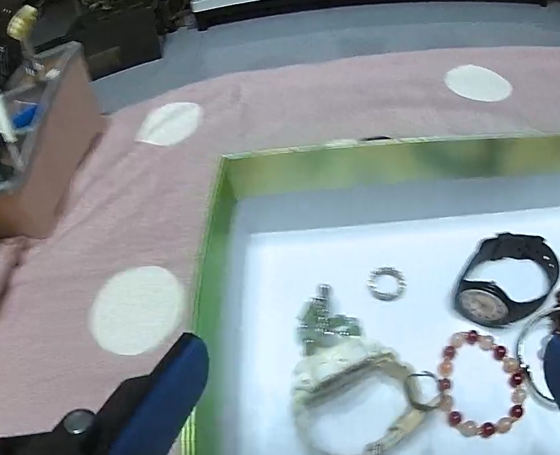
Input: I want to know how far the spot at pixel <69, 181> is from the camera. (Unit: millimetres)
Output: Approximately 368mm.
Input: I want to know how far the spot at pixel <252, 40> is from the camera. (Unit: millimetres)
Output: Approximately 1488mm.
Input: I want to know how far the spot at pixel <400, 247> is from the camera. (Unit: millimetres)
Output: Approximately 265mm.
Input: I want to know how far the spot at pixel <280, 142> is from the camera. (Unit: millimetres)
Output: Approximately 356mm.
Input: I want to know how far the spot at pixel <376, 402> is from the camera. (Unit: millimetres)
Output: Approximately 204mm.
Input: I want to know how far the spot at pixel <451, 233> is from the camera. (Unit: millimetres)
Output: Approximately 264mm.
